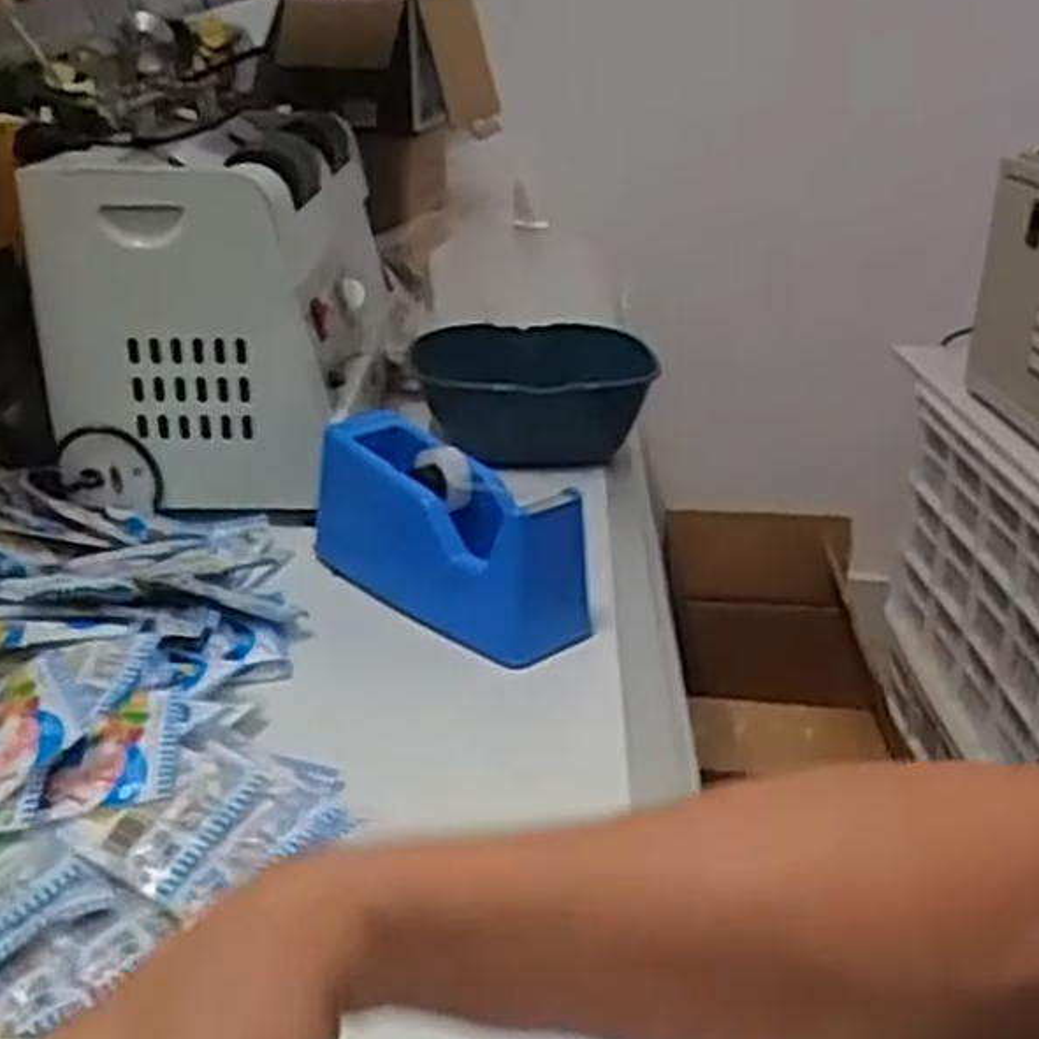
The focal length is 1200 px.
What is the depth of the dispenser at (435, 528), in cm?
74.6
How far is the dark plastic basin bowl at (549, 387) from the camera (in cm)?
103.2
